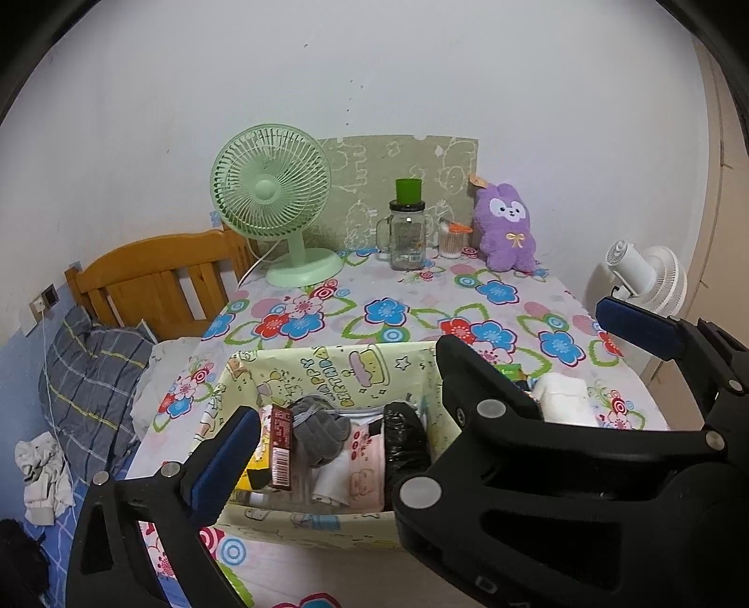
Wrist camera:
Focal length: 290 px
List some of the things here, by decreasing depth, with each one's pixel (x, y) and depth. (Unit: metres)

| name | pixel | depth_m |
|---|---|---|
| cotton swab container | [453, 236] | 0.603 |
| purple plush toy | [507, 242] | 0.551 |
| glass jar | [402, 235] | 0.546 |
| green electric fan | [270, 182] | 0.394 |
| yellow storage bin | [367, 376] | 0.263 |
| pink pouch | [365, 442] | 0.242 |
| gray cloth bundle | [320, 434] | 0.237 |
| yellow and brown box | [268, 467] | 0.191 |

